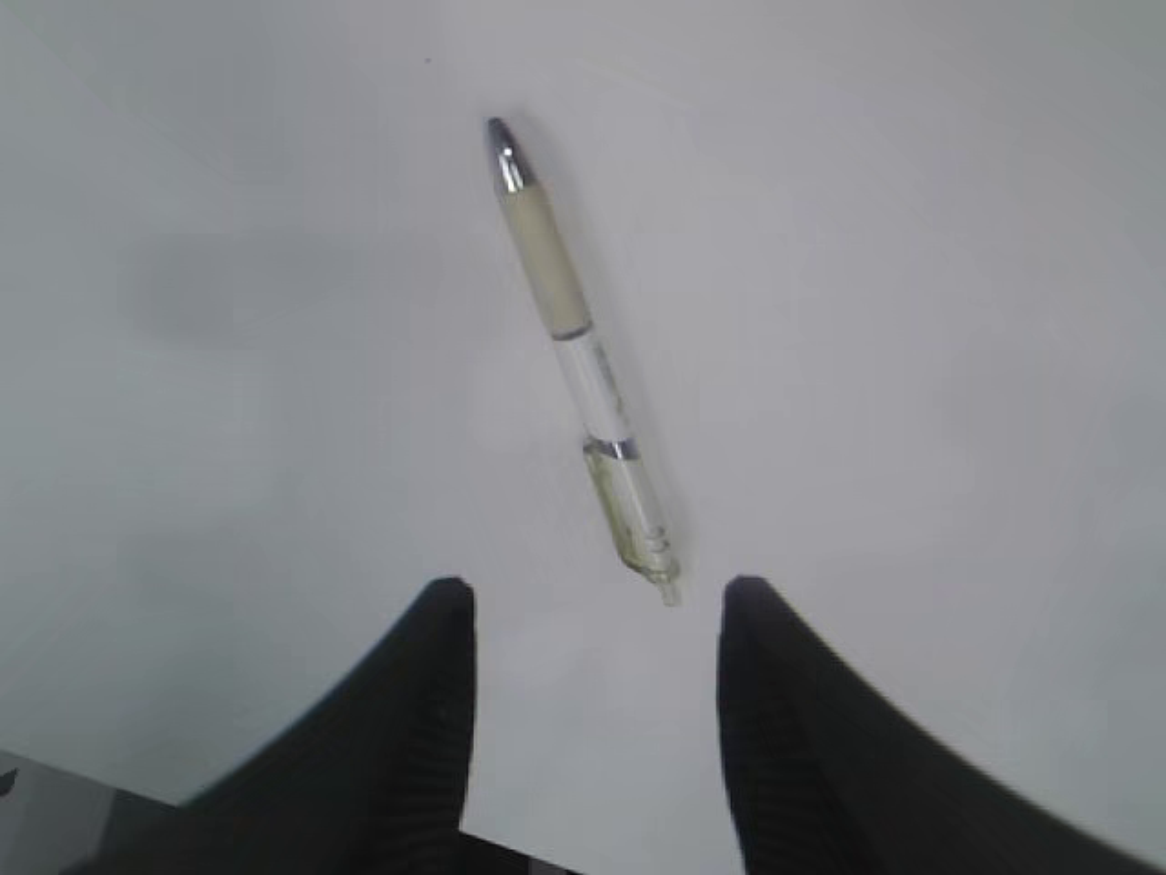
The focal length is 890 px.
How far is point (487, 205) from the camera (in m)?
0.22
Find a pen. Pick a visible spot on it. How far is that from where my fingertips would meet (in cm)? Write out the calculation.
Where the fingertips would meet: at (600, 644), depth ≈ 12.0 cm
Pen: at (578, 356), depth ≈ 23.3 cm
Forward = object depth − fingertip depth = 23.3 − 12.0 = 11.3 cm
Right of the fingertips ≈ -0.4 cm
Down from the fingertips ≈ -4.5 cm
Total distance = √(forward² + right² + down²) = √(11.3² + (-0.4)² + (-4.5)²) = 12.2 cm
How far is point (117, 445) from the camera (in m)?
0.22
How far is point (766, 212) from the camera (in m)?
0.24
